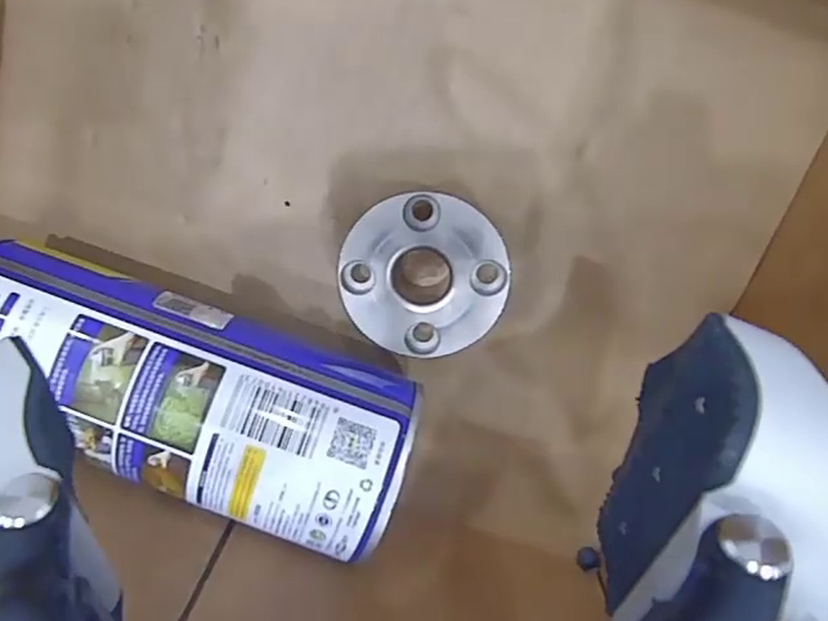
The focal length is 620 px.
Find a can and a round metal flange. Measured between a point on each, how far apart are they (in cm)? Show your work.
Can: pixel (197, 402), depth ~ 18.5 cm
Round metal flange: pixel (420, 264), depth ~ 20.2 cm
Difference in the image plane ~ 8.1 cm
Depth difference = 20.2 - 18.5 = 1.7 cm
Straight-line distance = sqrt(difference in the image plane**2 + depth difference**2) = sqrt(8.1**2 + 1.7**2) = 8.3 cm
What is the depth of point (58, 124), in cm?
22.7
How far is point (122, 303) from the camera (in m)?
0.196
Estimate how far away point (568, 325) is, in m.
0.223
